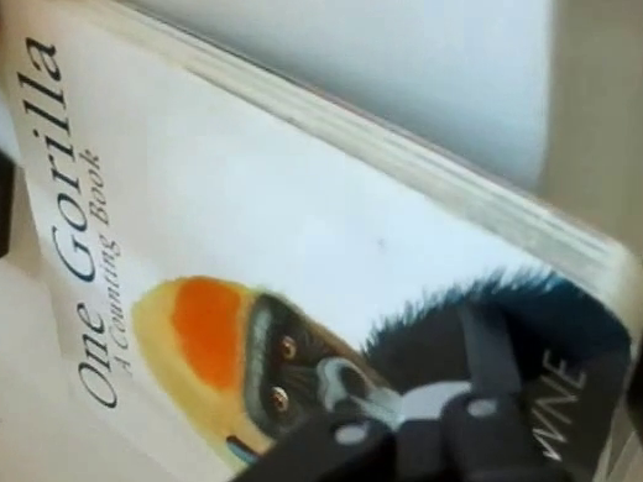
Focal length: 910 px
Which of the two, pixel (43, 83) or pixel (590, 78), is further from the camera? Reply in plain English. Between pixel (43, 83) and pixel (590, 78), the one lying at greater depth is pixel (43, 83).
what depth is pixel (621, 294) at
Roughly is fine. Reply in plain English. Seen from the camera, pixel (621, 294) lies at a depth of 6 inches.
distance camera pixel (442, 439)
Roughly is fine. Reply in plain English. Pixel (442, 439) lies at roughly 5 inches from the camera.
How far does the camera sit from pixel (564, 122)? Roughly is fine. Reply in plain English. From the viewpoint of this photo, pixel (564, 122) is 7 inches away.
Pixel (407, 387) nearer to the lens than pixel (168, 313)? Yes.
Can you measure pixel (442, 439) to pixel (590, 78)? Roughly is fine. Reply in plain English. The distance from pixel (442, 439) to pixel (590, 78) is 4 inches.
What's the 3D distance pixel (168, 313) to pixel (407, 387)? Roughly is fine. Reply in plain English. In the real scene, pixel (168, 313) and pixel (407, 387) are separated by 3 inches, point to point.
